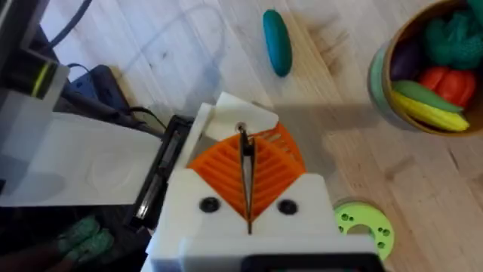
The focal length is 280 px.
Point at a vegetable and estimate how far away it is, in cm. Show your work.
Location: (277, 41)
Opposite edges: (266, 45), (290, 40)
Size in pixels = sqrt((290 - 266)^2 + (45 - 40)^2) = 25 px
Real size: about 3.3 cm
Depth = focal length * real size / size in pixels = 280 * 3.3 / 25 = 37.0 cm
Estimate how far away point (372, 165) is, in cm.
38.6
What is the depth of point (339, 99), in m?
0.385
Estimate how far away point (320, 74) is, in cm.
38.6
